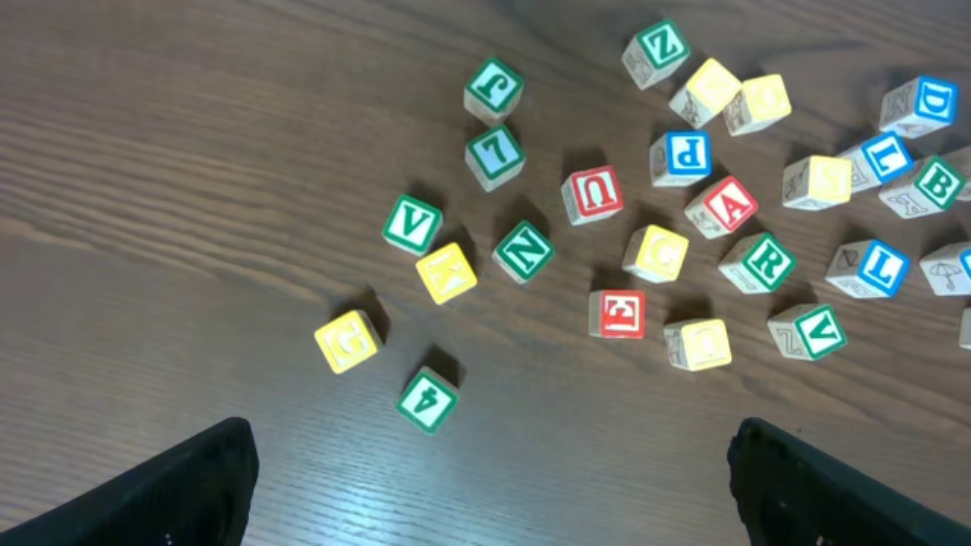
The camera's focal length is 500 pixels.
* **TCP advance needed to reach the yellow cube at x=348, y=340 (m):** 0.19
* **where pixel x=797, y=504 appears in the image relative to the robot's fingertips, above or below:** below
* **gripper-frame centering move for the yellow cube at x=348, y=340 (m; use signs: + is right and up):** [-0.09, -0.10]
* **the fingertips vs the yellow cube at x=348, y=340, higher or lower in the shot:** lower
